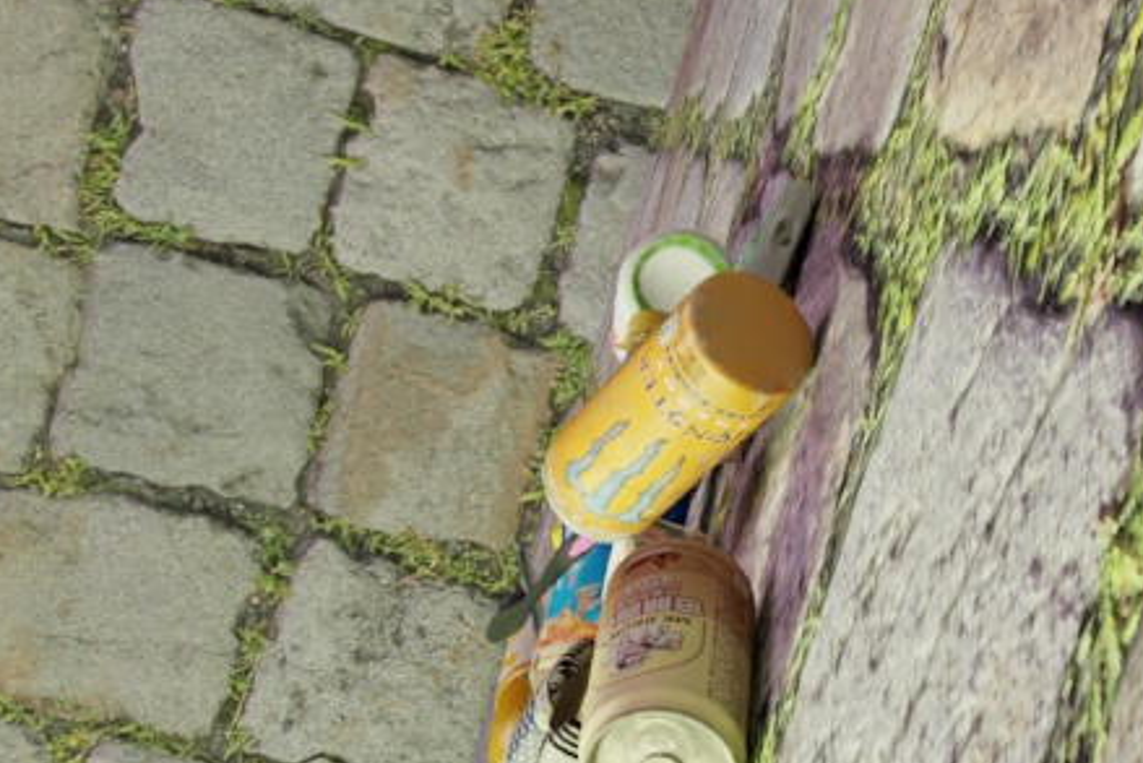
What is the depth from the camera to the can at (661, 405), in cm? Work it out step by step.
Edge pixels: (561, 522), (788, 295)
Physical size across the view: about 13.4 cm
Size in the image = sqrt((788 - 561)^2 + (522 - 295)^2) = 321 px
Focal length: about 2390 px
Distance from the camera = focal length * physical size / size in the image = 2390 * 13.4 / 321 = 99.8 cm
